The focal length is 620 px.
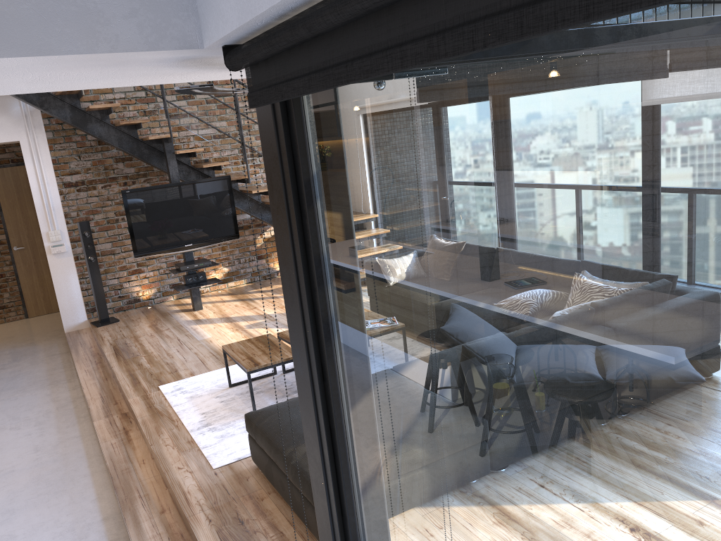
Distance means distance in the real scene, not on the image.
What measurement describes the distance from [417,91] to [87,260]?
6936 mm

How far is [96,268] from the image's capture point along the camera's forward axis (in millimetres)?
7147

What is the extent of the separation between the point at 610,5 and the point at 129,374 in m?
5.59

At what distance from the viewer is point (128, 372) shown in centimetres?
556

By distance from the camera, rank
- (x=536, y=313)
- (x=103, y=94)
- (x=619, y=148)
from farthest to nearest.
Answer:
(x=103, y=94), (x=536, y=313), (x=619, y=148)

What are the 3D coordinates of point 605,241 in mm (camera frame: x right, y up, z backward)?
(264, 41, -673)

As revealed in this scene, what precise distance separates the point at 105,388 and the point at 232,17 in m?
5.11

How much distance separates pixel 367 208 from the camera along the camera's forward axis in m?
1.12

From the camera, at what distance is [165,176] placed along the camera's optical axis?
25.4 ft

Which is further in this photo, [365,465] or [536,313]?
[365,465]

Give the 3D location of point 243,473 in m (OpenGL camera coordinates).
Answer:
(-0.69, -1.13, -3.65)

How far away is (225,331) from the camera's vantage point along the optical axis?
6.44 m

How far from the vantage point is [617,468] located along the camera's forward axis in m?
0.73

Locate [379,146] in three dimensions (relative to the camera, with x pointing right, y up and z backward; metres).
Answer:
(0.03, 0.22, -1.04)

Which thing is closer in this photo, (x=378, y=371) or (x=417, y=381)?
(x=417, y=381)

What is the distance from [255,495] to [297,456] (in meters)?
0.54

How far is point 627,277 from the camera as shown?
2.16ft

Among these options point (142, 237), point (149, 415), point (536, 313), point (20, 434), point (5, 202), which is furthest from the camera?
point (5, 202)

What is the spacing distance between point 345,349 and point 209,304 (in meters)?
6.52

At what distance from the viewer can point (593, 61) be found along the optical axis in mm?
638

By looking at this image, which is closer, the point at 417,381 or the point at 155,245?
the point at 417,381

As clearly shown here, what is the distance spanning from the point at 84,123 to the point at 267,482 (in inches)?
197

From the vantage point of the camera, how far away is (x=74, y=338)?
719 cm
